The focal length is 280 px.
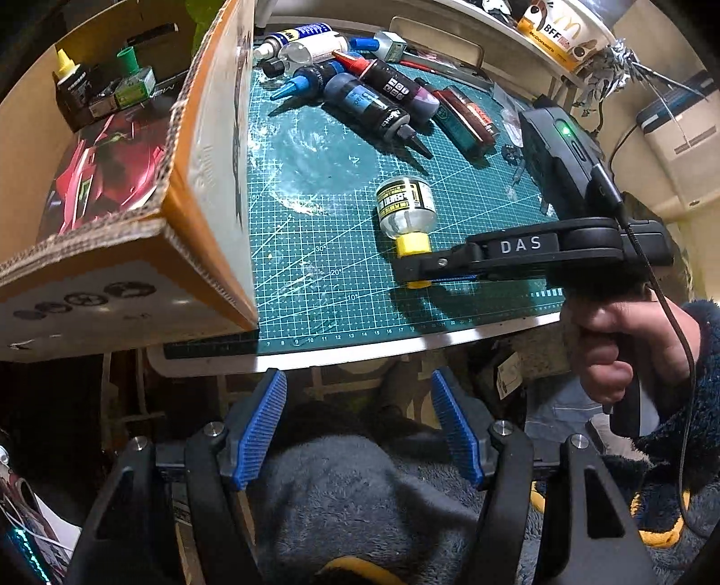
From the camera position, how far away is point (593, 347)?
11.7 cm

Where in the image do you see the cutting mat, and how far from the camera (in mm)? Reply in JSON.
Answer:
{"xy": [341, 252], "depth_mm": 214}

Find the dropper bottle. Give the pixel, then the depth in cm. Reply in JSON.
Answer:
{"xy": [366, 105], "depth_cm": 22.4}

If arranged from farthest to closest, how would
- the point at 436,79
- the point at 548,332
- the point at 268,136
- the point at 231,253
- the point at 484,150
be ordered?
the point at 548,332, the point at 436,79, the point at 484,150, the point at 268,136, the point at 231,253

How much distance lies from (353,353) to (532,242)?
0.140 meters

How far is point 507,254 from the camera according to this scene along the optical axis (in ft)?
0.381

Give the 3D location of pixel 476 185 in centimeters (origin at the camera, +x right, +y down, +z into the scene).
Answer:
(13.2, -12.2, 28.1)

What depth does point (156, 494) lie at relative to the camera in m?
0.048

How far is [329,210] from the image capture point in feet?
0.724

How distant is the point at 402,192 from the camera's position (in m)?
0.193

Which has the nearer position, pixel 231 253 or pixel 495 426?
pixel 495 426

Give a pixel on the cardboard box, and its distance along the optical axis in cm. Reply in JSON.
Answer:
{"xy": [179, 189], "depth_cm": 4.1}

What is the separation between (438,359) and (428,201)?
0.899 m

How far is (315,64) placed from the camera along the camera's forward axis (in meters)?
0.220

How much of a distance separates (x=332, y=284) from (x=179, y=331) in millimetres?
114

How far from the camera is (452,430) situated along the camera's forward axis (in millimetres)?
87

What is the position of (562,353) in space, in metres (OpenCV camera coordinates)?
(0.671, 0.194, 0.729)

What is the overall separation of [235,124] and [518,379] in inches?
41.37

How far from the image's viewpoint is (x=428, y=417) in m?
0.950
